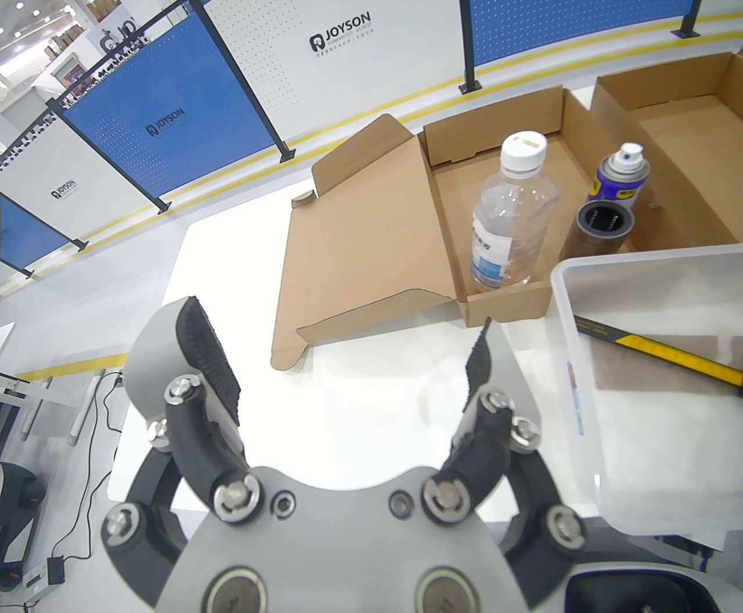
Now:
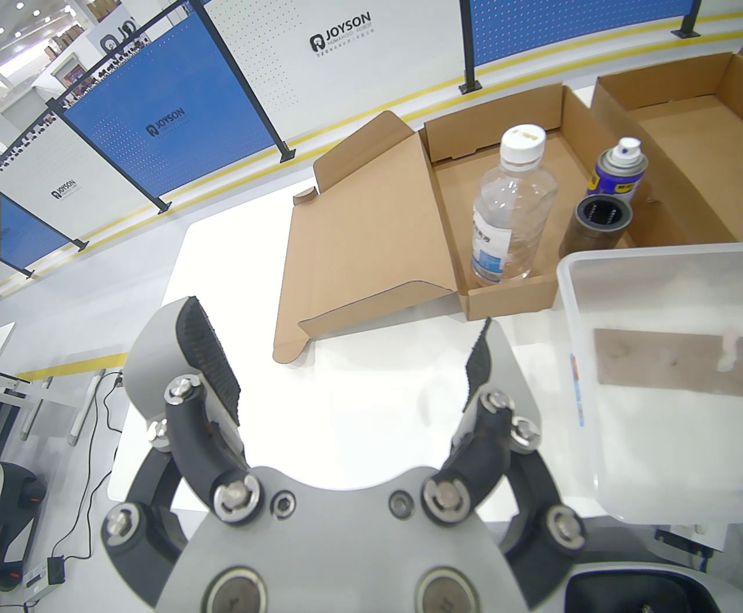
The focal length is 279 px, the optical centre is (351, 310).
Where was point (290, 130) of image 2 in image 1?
[290, 130]
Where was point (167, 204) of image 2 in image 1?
[167, 204]
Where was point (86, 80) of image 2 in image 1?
[86, 80]
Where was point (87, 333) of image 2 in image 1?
[87, 333]
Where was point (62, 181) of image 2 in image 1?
[62, 181]
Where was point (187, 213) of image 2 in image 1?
[187, 213]
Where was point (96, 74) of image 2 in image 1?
[96, 74]
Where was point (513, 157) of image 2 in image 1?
[514, 164]
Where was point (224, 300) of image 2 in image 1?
[224, 304]
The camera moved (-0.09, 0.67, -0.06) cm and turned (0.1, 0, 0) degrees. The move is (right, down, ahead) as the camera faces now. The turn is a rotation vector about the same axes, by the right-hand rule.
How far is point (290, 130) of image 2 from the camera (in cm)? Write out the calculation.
In image 1: (290, 130)
Lens distortion: small
Corrected for the turn = (290, 130) rotated by (-0.1, 0, 0) degrees = (290, 131)
Shift in y = 131 - 130 = 1 px, too small to triangulate
Depth: about 222.9 cm
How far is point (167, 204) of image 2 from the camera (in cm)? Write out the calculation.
In image 1: (167, 204)
Lens distortion: small
Corrected for the turn = (167, 204) rotated by (-0.1, 0, 0) degrees = (167, 205)
Shift in y = 205 - 204 = 1 px, too small to triangulate
Depth: about 266.6 cm
